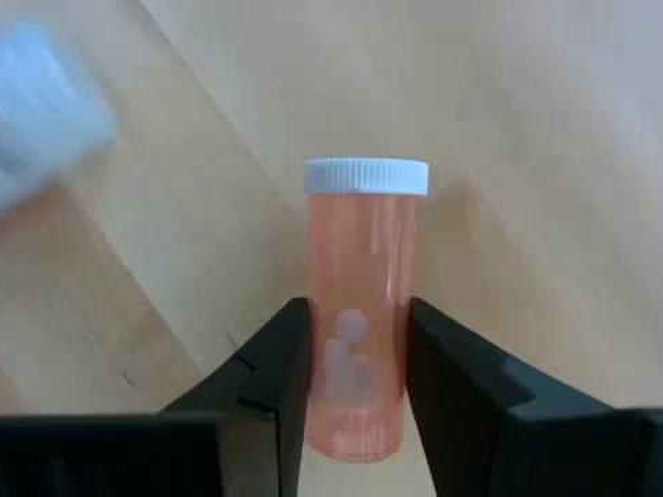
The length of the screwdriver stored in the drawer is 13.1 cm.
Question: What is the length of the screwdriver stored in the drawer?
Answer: 13.1 cm

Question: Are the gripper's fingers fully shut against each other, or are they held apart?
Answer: The fingers are held apart, closed around an object between them.

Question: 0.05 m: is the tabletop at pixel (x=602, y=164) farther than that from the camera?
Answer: yes

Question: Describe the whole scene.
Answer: Two black gripper fingers hold an upright, translucent orange pill bottle with a ribbed white cap and a few pale round items inside. Behind it is a light wood-look surface with diagonal lines. A blurry white and pale blue object sits at the upper left.

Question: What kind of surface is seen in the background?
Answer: It is a light-coloured surface that looks like wood.

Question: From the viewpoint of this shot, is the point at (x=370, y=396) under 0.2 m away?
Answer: yes

